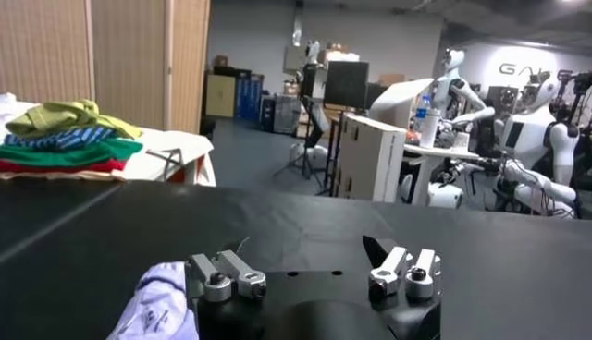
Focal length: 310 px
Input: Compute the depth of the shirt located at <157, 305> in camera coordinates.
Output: 0.260 metres
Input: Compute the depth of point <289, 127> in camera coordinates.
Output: 6.447 metres
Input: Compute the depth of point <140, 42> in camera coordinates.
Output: 1.960 metres
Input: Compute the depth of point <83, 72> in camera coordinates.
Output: 1.978 metres
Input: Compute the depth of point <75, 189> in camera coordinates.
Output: 0.561 metres
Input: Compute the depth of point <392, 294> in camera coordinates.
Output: 0.153 metres
